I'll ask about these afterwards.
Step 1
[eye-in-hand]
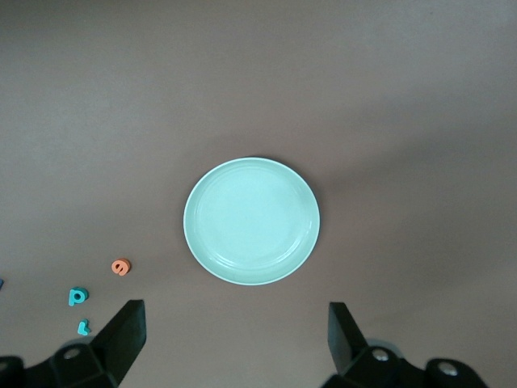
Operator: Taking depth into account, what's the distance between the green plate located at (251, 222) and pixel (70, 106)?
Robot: Around 302 mm
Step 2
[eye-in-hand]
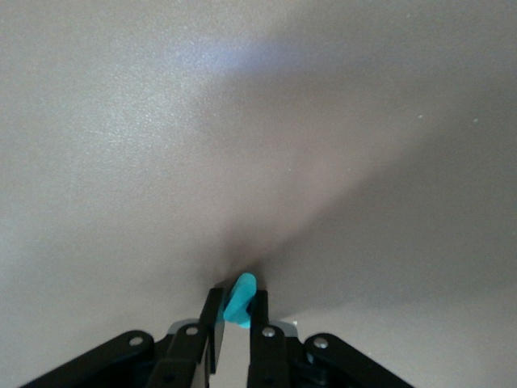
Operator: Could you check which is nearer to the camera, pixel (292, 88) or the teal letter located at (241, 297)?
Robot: Pixel (292, 88)
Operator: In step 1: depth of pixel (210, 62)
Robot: Around 417 mm
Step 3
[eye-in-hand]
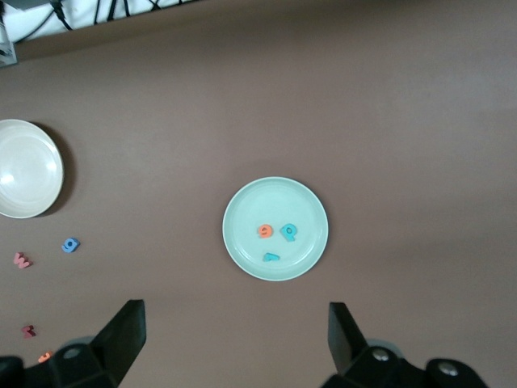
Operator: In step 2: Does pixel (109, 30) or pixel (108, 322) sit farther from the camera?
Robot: Pixel (108, 322)
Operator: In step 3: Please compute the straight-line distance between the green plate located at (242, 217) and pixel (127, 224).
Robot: Around 243 mm
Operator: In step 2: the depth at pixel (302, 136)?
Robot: Around 130 mm
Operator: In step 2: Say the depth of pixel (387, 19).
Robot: Around 113 mm
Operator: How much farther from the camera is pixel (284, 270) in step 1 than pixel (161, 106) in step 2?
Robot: 354 mm
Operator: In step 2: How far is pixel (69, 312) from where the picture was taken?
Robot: Around 172 mm
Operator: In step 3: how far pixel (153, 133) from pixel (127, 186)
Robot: Around 122 mm
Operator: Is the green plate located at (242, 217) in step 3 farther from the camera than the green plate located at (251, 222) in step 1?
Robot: Yes
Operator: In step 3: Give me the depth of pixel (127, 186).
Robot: Around 634 mm
